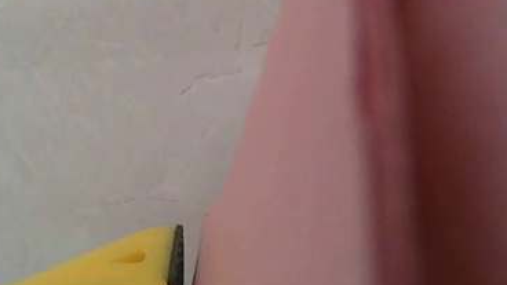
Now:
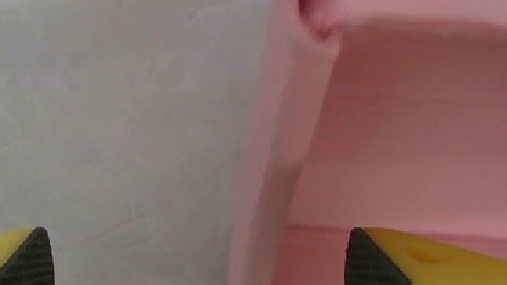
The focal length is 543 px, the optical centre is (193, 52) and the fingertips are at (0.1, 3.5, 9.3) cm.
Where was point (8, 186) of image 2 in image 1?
out of view
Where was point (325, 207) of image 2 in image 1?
out of view
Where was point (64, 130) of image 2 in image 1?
[8, 234]
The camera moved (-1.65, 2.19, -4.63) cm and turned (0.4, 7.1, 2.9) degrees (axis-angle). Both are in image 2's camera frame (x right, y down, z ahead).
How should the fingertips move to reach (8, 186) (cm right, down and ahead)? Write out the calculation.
Match in image 1: out of view, so can't triangulate
Depth by eye ~ 16.1 cm
Right of the camera = (x - centre x) * depth / focal length = (8 - 193) * 16.1 / 543 = -5.5 cm
Down from the camera = (y - centre y) * depth / focal length = (186 - 52) * 16.1 / 543 = 4.0 cm
From the fingertips = (right, down, depth) - fingertips = (-5.5, 4.0, 16.1) - (0.1, 3.5, 9.3) = (-5.6, 0.5, 6.8) cm
Between the fingers? no
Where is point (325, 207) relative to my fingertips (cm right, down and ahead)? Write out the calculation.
Match in image 1: out of view, so can't triangulate
Depth by eye ~ 14.9 cm
Right of the camera = (x - centre x) * depth / focal length = (325 - 193) * 14.9 / 543 = 3.6 cm
Down from the camera = (y - centre y) * depth / focal length = (207 - 52) * 14.9 / 543 = 4.3 cm
From the fingertips = (right, down, depth) - fingertips = (3.6, 4.3, 14.9) - (0.1, 3.5, 9.3) = (3.5, 0.8, 5.6) cm
Between the fingers? no
